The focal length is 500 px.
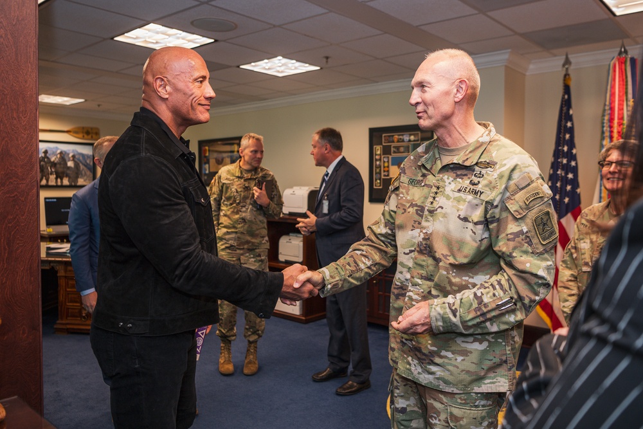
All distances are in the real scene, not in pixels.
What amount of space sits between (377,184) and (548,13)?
290cm

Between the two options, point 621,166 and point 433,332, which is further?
point 433,332

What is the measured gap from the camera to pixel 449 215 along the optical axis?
1.53m

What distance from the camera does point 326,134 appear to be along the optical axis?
392 centimetres

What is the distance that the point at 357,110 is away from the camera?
6359mm

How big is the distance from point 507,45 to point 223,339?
352 centimetres

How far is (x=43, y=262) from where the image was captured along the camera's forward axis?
199 inches

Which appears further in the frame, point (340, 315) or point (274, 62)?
point (274, 62)

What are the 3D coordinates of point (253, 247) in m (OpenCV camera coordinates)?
(-0.55, 0.27, 4.07)

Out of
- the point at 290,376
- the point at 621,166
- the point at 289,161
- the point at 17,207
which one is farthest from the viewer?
the point at 289,161

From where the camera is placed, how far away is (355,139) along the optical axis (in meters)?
6.40

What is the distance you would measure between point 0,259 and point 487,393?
73.7 inches

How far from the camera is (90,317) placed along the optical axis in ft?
16.5

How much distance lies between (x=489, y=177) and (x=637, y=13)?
10.3 feet

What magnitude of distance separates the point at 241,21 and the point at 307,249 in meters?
2.50

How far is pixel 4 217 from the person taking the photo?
78.9 inches

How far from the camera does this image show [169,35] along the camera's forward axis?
4352 mm

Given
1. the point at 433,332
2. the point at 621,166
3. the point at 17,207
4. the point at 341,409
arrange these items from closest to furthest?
the point at 621,166, the point at 433,332, the point at 17,207, the point at 341,409

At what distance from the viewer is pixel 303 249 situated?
17.9ft

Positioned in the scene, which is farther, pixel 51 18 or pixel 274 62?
pixel 274 62

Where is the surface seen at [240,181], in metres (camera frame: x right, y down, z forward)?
(-0.66, -0.27, 4.14)

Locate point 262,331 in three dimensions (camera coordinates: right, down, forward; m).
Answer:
(-0.47, 0.93, 4.00)

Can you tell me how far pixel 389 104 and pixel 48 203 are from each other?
15.6ft
